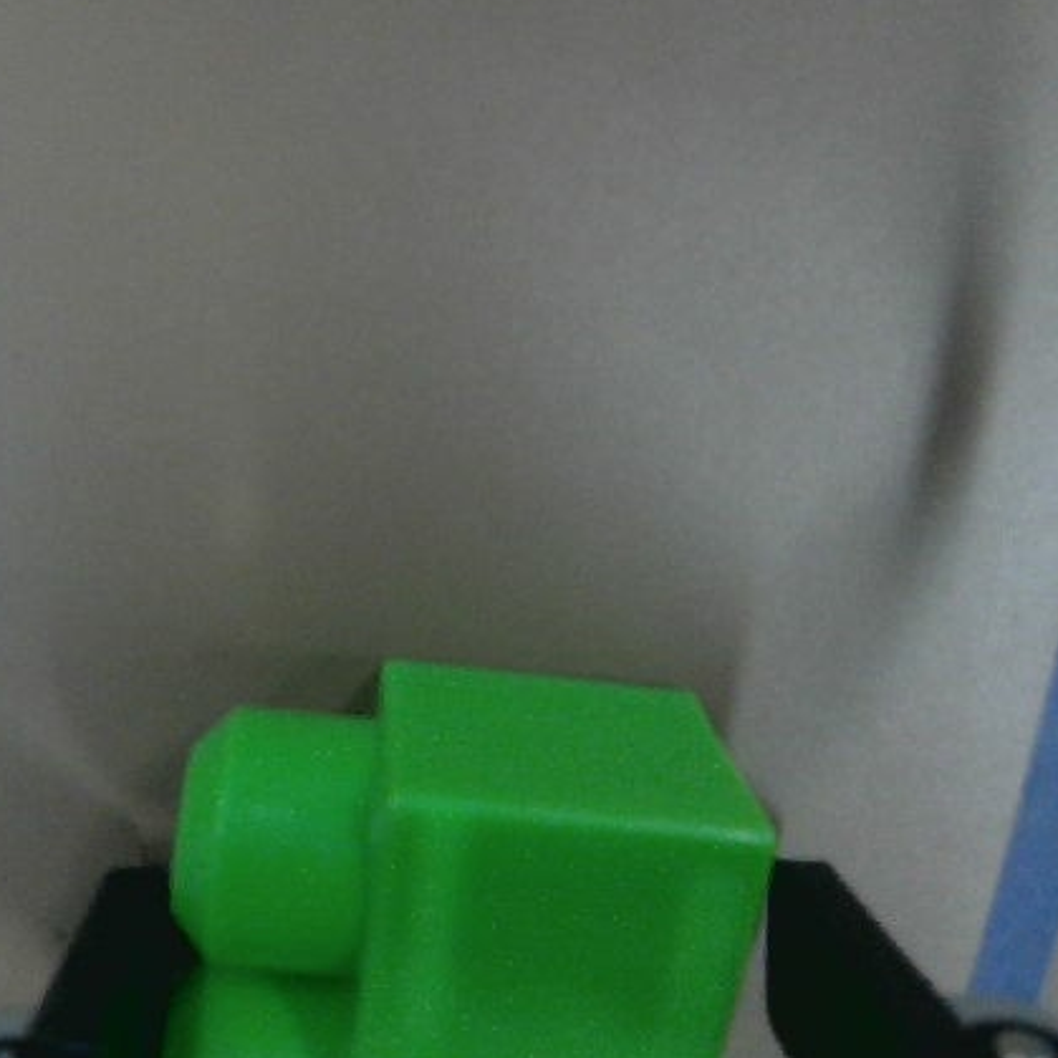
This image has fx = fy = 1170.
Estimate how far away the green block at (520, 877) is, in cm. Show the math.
True size ≈ 6.0 cm
Edge pixels: (175, 877), (766, 877)
Apparent size = 766 - 175 = 591 px
Depth = focal length · true size / apparent size = 1170 · 6.0 / 591 = 11.9 cm
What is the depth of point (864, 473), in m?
0.139
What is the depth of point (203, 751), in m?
0.129
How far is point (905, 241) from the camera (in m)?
0.131
